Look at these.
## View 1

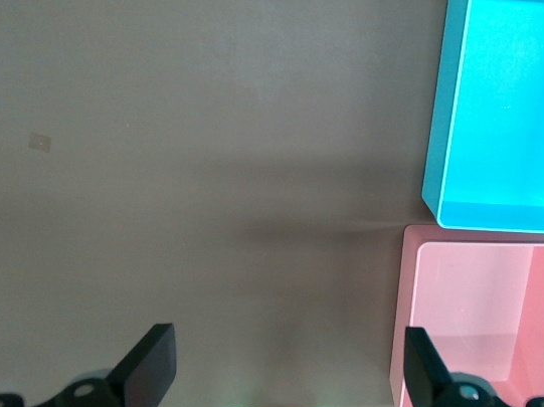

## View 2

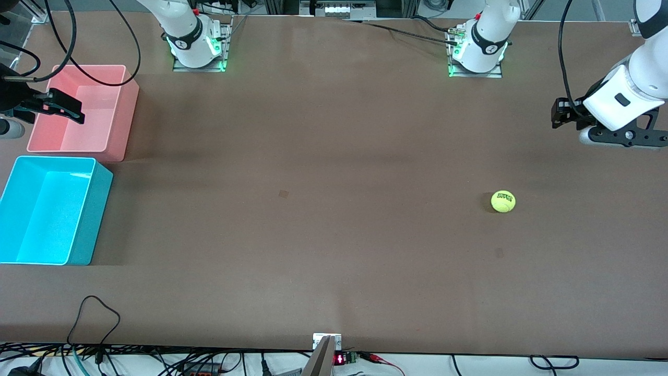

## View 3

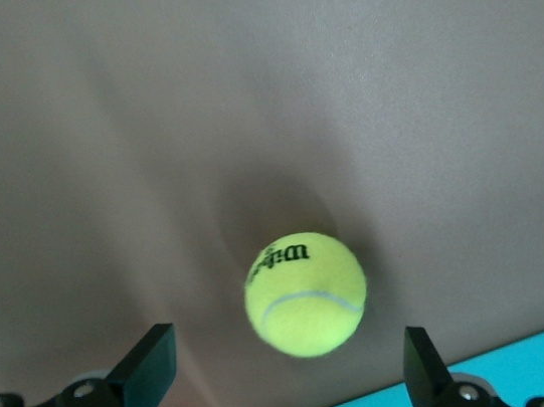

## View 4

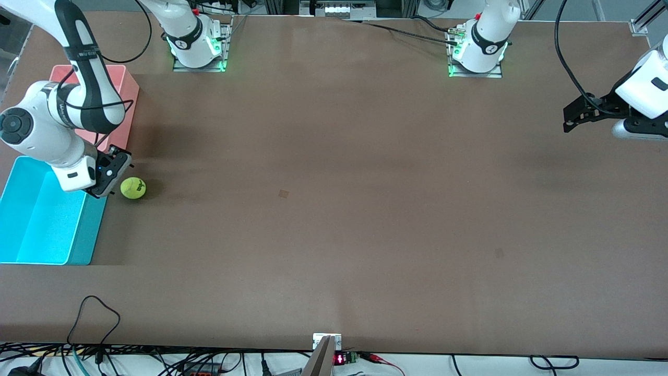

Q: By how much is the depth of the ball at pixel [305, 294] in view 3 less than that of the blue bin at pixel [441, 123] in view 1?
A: 34.1 cm
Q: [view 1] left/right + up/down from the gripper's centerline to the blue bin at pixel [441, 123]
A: right: 18.0 cm, up: 11.4 cm
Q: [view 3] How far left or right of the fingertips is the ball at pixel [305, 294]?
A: right: 0.4 cm
